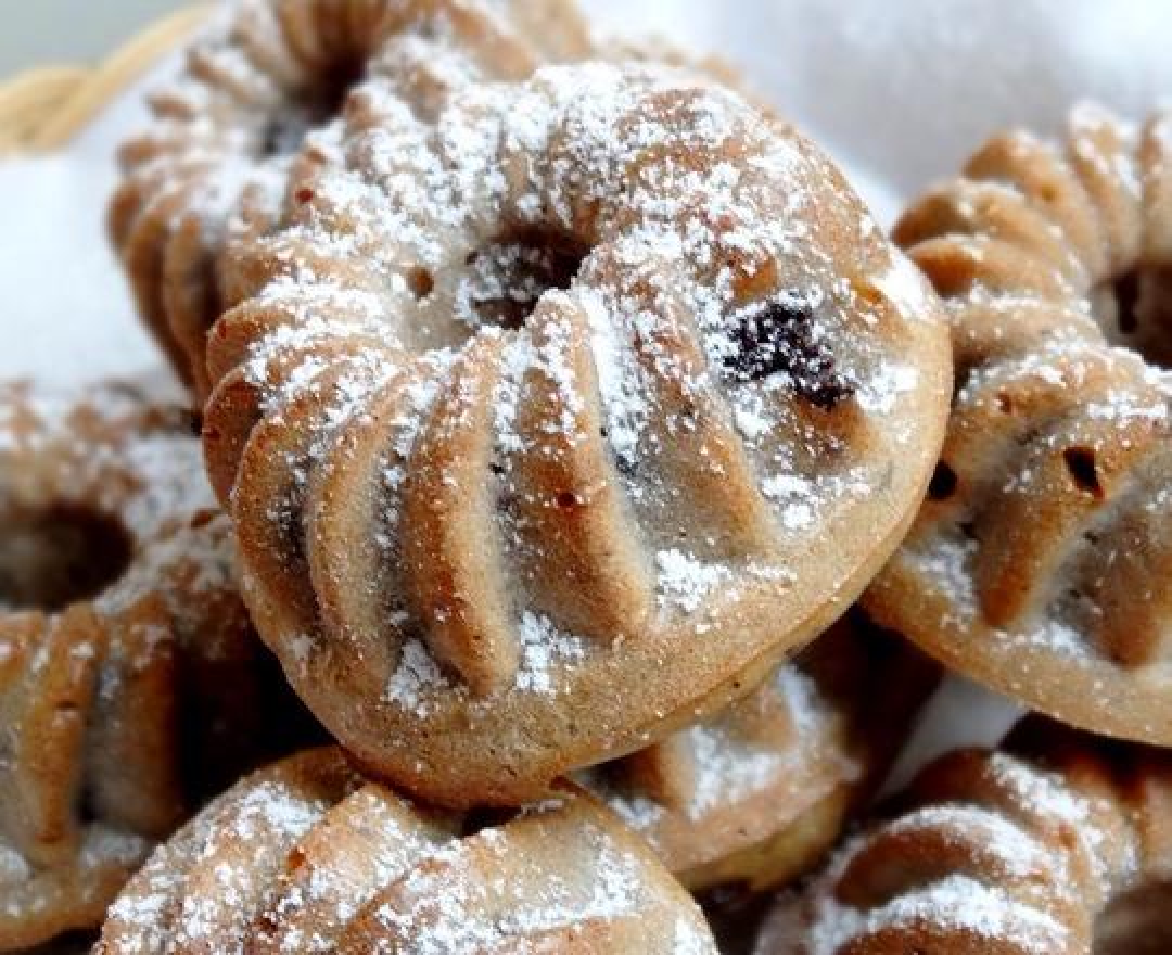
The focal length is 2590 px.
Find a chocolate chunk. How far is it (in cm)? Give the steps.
Position in the image: (786, 352)
Opposite edges: (734, 322), (851, 393)
Size in pixels = √((851 − 734)² + (393 − 322)²) = 137 px
Physical size ≈ 1.2 cm
Depth = focal length × physical size / size in pixels = 2590 × 1.2 / 137 = 22.7 cm
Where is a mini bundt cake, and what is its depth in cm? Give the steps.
Position in the image: (563, 422)
Opposite edges: (289, 663), (836, 174)
Size in pixels = √((836 − 289)² + (663 − 174)²) = 734 px
Physical size ≈ 6.5 cm
Depth = focal length × physical size / size in pixels = 2590 × 6.5 / 734 = 22.9 cm
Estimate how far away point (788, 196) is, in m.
0.23
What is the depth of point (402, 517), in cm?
22.9
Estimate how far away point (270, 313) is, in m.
0.24
